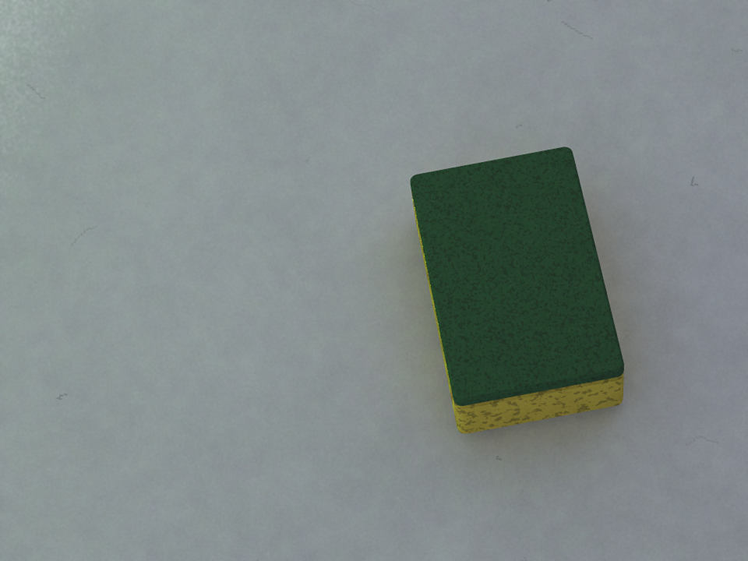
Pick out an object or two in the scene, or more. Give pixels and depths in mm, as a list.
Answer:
- sponge (517, 291): 845 mm

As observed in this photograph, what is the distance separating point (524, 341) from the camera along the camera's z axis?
83.5 centimetres

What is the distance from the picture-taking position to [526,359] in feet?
2.729

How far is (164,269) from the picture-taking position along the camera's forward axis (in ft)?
2.955

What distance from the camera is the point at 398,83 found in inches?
36.70

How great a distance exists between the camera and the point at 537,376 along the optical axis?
82.8cm

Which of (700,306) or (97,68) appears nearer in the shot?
(700,306)

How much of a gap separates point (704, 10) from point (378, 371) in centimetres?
21.3

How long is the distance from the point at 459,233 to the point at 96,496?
173 millimetres

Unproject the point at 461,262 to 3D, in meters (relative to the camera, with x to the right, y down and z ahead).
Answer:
(0.034, -0.007, 0.853)

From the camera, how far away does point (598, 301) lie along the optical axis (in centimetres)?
84.0

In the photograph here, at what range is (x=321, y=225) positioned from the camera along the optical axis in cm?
90.4

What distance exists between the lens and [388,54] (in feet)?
3.082

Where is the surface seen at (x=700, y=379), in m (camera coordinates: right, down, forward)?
(0.126, 0.038, 0.858)

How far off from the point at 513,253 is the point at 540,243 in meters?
0.011

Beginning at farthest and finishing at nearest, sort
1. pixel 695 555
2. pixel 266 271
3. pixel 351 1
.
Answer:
pixel 351 1
pixel 266 271
pixel 695 555

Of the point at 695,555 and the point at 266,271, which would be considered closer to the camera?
the point at 695,555

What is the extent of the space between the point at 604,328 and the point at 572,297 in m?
0.018
